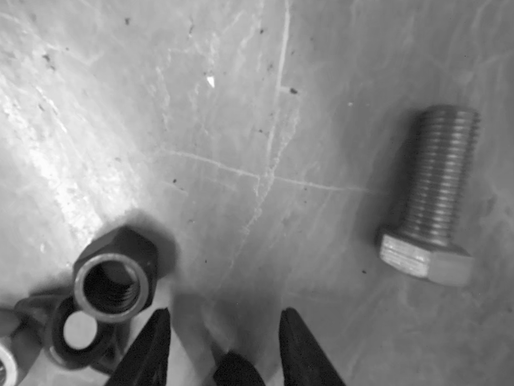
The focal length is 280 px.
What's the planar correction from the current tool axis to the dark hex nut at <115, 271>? 36 millimeters to the left, then 13 millimeters up
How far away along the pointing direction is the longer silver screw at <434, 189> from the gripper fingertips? around 11 millimeters
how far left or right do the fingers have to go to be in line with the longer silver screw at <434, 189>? 65 millimeters to the right
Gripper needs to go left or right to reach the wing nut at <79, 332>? left
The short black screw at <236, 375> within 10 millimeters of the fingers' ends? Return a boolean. false
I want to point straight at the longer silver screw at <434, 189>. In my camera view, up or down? up
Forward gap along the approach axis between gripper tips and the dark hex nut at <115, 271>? around 9 millimeters
